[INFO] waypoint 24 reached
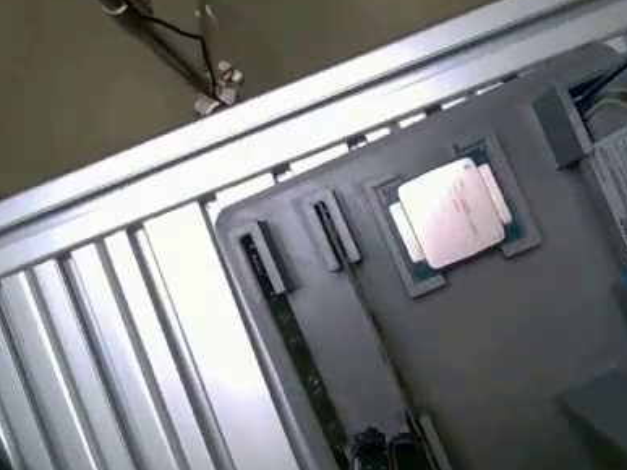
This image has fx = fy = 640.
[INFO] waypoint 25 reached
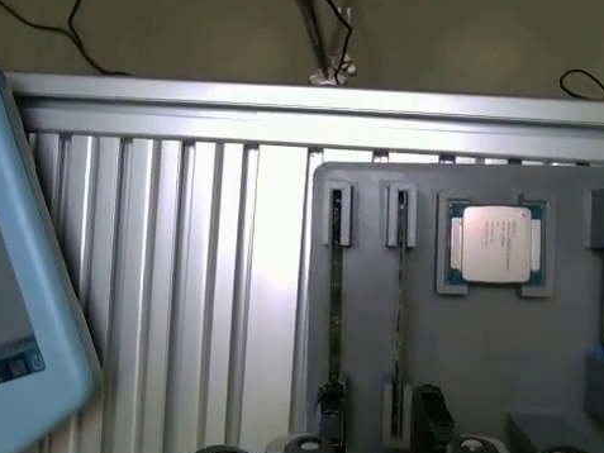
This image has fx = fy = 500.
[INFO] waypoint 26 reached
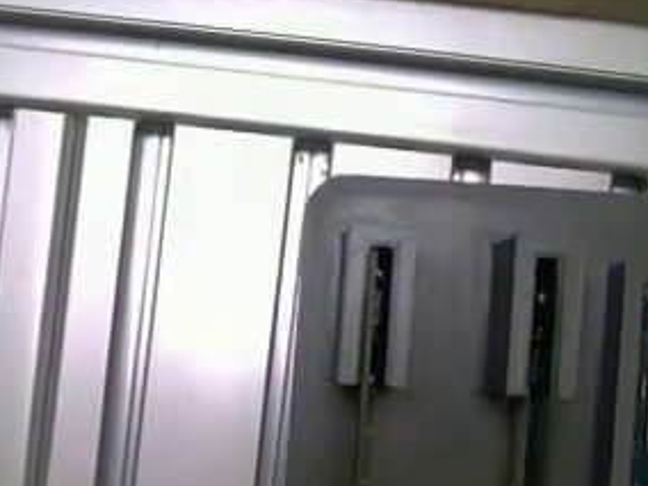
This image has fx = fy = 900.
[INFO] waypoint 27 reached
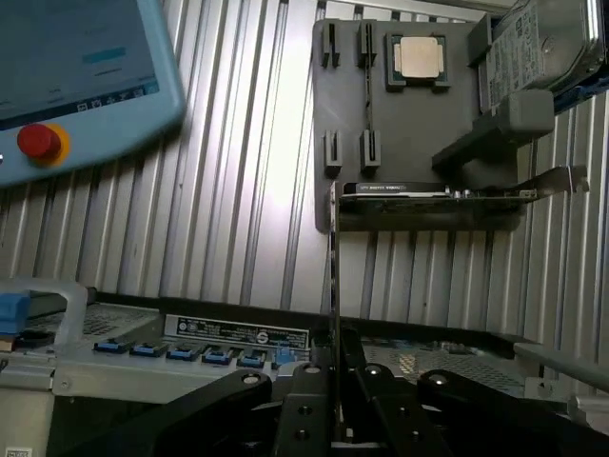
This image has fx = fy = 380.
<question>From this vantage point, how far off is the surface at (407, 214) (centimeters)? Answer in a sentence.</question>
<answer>From the viewpoint of this photo, the surface at (407, 214) is 36 cm away.</answer>
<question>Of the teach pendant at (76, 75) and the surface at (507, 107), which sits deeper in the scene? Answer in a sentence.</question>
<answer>Checking the teach pendant at (76, 75) against the surface at (507, 107), the farther from the camera turns out to be the teach pendant at (76, 75).</answer>
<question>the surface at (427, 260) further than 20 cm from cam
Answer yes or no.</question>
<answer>yes</answer>
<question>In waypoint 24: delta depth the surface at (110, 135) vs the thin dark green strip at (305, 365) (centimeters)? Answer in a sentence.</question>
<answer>Along the optical axis, the surface at (110, 135) lies beyond the thin dark green strip at (305, 365) by 90 cm.</answer>
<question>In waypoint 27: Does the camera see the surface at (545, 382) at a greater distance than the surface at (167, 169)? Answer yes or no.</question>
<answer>no</answer>
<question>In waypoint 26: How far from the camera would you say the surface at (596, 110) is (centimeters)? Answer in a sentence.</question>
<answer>Relative to the camera, the surface at (596, 110) sits at a depth of 23 cm.</answer>
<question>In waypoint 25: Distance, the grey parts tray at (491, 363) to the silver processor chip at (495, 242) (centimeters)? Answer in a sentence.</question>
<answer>Taking depth into account, the grey parts tray at (491, 363) and the silver processor chip at (495, 242) are 7 cm apart.</answer>
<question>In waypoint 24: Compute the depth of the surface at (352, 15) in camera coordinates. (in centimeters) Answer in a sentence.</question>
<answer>The surface at (352, 15) is at a depth of 117 cm.</answer>
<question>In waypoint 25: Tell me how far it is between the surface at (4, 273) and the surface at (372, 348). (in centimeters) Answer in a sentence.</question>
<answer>From the surface at (4, 273) to the surface at (372, 348) it is 21 cm.</answer>
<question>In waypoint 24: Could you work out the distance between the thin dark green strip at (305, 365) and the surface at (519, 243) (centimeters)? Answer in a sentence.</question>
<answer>The thin dark green strip at (305, 365) and the surface at (519, 243) sit about 11 cm from each other.</answer>
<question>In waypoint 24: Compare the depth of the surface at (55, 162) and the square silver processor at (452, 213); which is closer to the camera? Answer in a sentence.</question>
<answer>Between the surface at (55, 162) and the square silver processor at (452, 213), the lens is nearest to the square silver processor at (452, 213).</answer>
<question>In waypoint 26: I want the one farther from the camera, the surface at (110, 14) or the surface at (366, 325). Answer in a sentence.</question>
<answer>In terms of distance to the camera, between the surface at (110, 14) and the surface at (366, 325) the larger belongs to the surface at (110, 14).</answer>
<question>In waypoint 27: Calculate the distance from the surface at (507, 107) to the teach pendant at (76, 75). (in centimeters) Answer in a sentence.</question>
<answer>The distance of the surface at (507, 107) from the teach pendant at (76, 75) is about 35 cm.</answer>
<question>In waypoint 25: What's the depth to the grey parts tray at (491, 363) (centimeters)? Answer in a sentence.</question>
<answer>The grey parts tray at (491, 363) has a depth from the camera of 28 cm.</answer>
